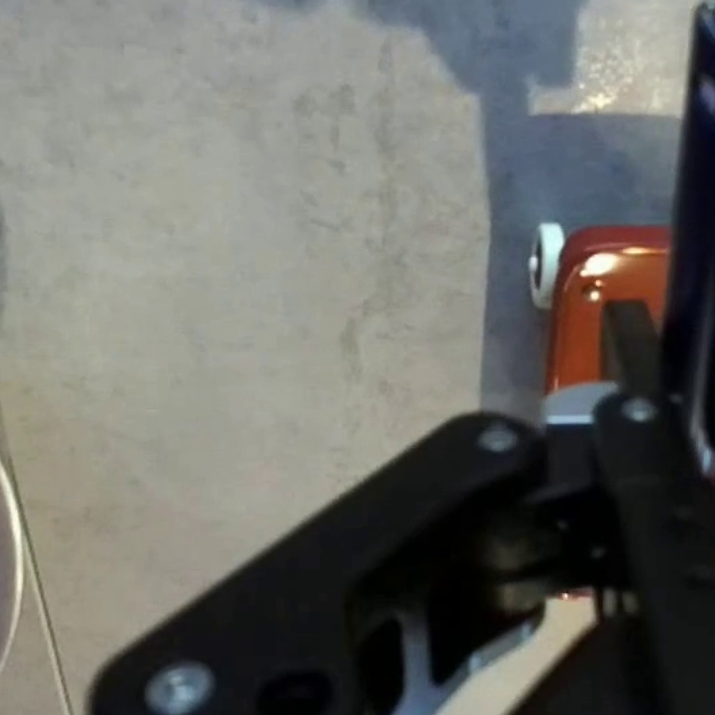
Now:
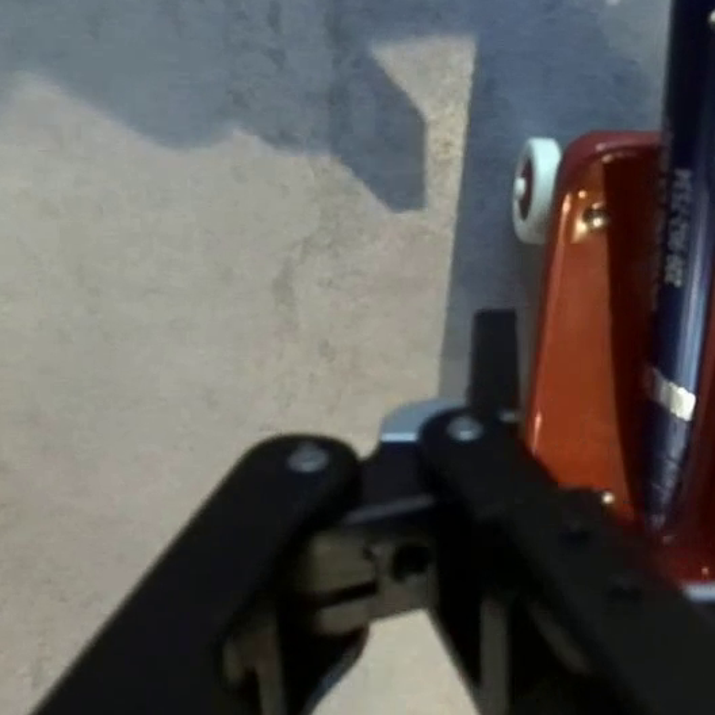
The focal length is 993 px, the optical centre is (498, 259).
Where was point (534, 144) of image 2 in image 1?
[543, 229]
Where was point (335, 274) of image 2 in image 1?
[390, 328]
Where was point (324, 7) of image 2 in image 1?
[374, 127]
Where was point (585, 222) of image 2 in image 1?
[585, 295]
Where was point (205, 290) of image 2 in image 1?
[287, 343]
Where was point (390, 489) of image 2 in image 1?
on the gripper
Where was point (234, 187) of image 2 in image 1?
[308, 265]
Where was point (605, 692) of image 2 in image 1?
on the gripper
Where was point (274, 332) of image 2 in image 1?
[343, 374]
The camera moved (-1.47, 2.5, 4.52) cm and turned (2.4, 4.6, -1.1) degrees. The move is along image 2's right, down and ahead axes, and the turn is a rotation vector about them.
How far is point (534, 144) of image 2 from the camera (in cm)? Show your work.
Same point in image 1: (543, 229)
Lens distortion: small
With the camera's turn undone = (543, 229) rotated by (-2.4, -4.6, 1.1) degrees = (463, 271)
Parallax in y = 271 - 144 = 127 px
Pixels from centre = 271 - 259 = 12 px
Depth = (focal length * move down - pixels from centre * move ahead) / parallax = (993 * 2.5 - 12 * 4.52) / 127 = (2482.5 - 54.24) / 127 = 2428.26 / 127 = 19.1 cm
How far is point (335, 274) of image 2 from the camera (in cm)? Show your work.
Same point in image 1: (390, 328)
Lens distortion: small
With the camera's turn undone = (390, 328) rotated by (-2.4, -4.6, 1.1) degrees = (306, 368)
Parallax in y = 368 - 274 = 94 px
Pixels from centre = 368 - 259 = 109 px
Depth = (focal length * move down - pixels from centre * move ahead) / parallax = (993 * 2.5 - 109 * 4.52) / 94 = (2482.5 - 492.68) / 94 = 1989.82 / 94 = 21.2 cm
